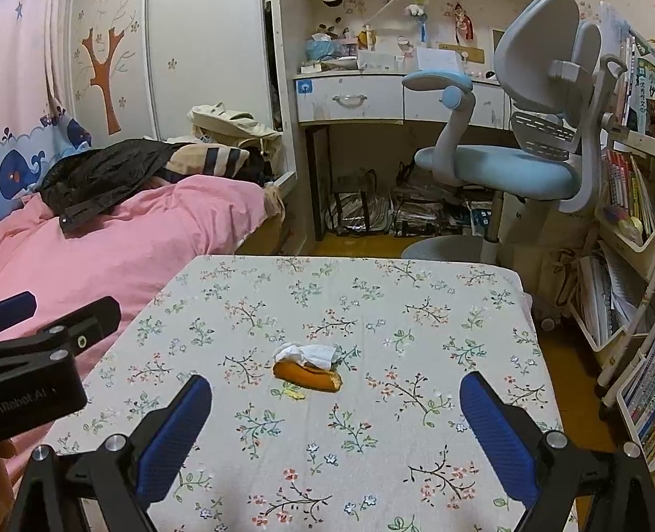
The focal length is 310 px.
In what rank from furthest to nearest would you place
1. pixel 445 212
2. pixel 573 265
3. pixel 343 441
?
pixel 445 212
pixel 573 265
pixel 343 441

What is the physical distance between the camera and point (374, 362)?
0.291 metres

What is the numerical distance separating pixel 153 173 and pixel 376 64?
35.45 inches

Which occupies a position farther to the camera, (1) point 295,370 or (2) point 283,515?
(1) point 295,370

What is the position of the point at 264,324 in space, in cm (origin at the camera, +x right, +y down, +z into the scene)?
(-7.4, 6.8, 35.2)

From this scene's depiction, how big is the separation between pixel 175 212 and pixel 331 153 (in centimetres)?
122.3

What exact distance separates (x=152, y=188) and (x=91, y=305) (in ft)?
2.412

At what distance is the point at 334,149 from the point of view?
1658 mm

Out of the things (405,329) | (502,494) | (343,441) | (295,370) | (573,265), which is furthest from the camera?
(573,265)

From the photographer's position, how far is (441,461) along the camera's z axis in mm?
189

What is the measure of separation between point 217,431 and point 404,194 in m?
1.444

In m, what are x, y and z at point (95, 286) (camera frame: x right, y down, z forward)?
(-0.358, 0.022, 0.374)

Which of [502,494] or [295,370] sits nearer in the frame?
[502,494]

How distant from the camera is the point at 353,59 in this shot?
100.8 cm

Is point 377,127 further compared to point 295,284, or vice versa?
point 377,127

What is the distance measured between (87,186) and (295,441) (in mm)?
970

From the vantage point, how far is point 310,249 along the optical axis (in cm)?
144.2

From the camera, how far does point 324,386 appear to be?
0.264m

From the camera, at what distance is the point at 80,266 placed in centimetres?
40.8

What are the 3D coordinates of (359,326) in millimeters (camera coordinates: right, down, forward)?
(36, 67, 340)

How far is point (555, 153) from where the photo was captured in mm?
519

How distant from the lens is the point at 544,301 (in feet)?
2.710

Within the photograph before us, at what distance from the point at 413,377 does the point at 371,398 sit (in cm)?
4.7
